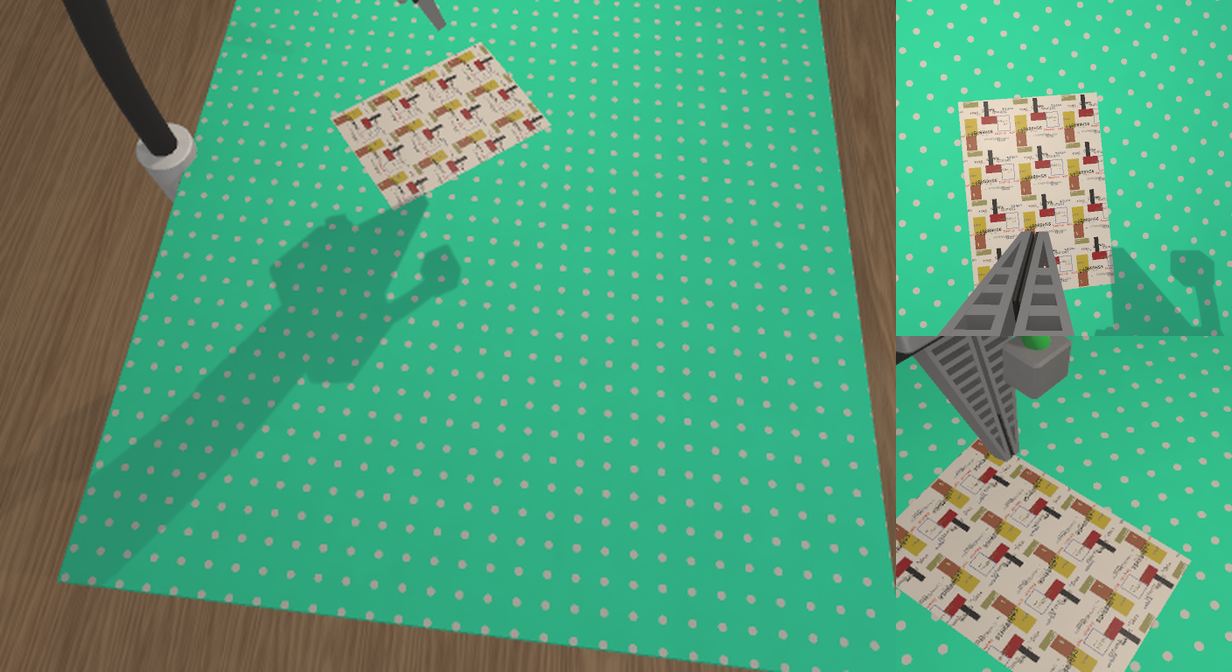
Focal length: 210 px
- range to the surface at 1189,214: 0.321 meters
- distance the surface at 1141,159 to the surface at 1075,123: 0.118 meters
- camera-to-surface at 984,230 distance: 0.315 meters
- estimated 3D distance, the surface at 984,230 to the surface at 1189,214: 0.318 meters
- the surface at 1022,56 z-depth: 0.321 meters
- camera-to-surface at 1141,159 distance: 0.321 meters
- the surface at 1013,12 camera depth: 0.322 meters
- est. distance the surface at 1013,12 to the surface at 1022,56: 0.069 meters
